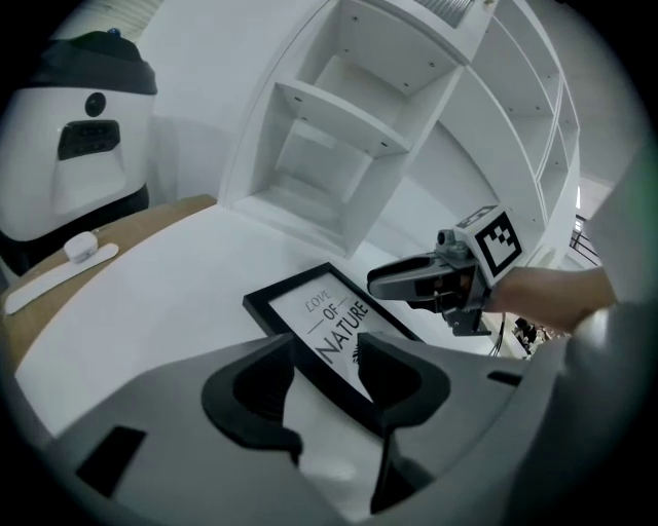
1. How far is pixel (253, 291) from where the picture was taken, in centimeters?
15.8
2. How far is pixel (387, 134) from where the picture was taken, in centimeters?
21.1
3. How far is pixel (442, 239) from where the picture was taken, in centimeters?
18.6
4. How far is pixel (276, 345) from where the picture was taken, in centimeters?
7.8
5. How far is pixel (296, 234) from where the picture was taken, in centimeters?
30.6
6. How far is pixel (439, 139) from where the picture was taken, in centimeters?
39.1
